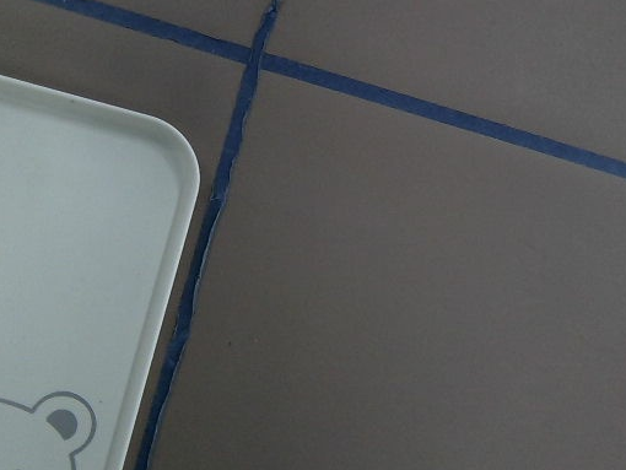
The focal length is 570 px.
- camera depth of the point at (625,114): 0.362 m
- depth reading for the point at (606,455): 0.352 m
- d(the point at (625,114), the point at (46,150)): 0.351 m
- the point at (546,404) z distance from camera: 0.349 m
